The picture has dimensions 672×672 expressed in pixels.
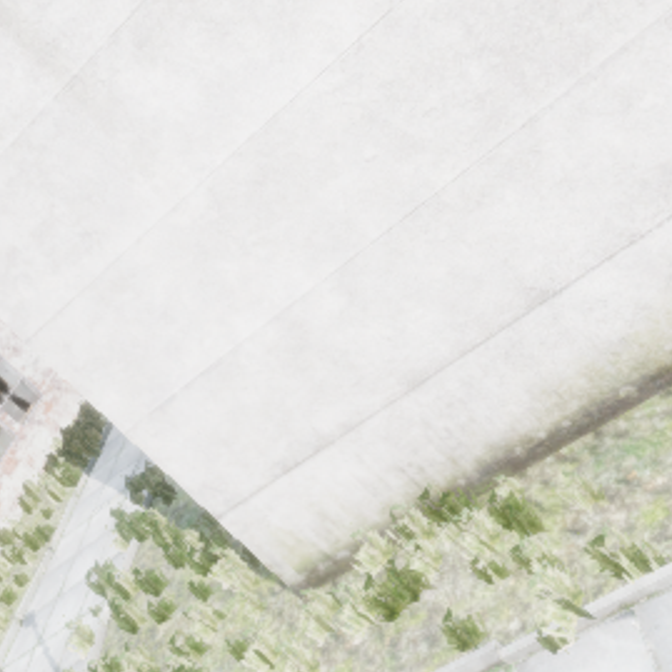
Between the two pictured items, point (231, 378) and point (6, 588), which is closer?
point (231, 378)

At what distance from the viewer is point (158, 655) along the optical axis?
9.92m

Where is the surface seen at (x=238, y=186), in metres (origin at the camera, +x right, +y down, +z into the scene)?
(-0.84, -1.27, 6.59)

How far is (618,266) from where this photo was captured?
690 cm

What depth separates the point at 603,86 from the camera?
20.3 ft

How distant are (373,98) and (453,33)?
29.2 inches

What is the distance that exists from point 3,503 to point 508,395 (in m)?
15.0

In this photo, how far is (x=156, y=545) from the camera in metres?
12.3

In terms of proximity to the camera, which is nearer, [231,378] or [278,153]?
[278,153]

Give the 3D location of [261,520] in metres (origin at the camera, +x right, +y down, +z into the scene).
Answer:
(-0.82, 1.84, 8.32)

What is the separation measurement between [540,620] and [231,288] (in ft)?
11.5

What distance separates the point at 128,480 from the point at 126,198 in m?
9.62

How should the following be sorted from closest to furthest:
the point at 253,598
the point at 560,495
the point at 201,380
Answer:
1. the point at 560,495
2. the point at 201,380
3. the point at 253,598

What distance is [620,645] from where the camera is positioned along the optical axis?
599cm

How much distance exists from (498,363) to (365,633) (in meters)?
2.74

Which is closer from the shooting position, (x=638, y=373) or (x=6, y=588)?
(x=638, y=373)

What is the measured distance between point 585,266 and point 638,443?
1.52m

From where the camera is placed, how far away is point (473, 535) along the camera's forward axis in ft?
24.1

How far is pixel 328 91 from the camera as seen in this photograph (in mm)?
6201

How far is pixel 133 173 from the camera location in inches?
258

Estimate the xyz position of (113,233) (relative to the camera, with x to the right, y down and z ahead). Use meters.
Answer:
(-1.99, -0.91, 6.82)

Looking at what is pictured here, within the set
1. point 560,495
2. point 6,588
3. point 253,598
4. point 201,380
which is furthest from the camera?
point 6,588

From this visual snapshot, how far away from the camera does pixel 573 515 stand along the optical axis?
7.11 m
